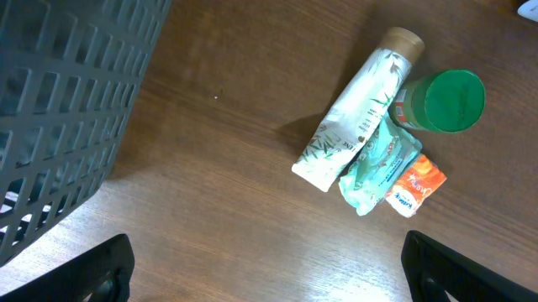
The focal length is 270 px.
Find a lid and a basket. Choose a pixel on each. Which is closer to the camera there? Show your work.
Lid: pixel (454, 101), depth ≈ 28.0 cm
Basket: pixel (68, 101), depth ≈ 18.9 cm
Comparison: 18.9 < 28.0
Closer: basket
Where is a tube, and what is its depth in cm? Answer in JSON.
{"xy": [353, 122], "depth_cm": 32.9}
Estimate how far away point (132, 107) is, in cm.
34.9
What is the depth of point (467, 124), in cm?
28.4
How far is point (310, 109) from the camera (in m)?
0.360
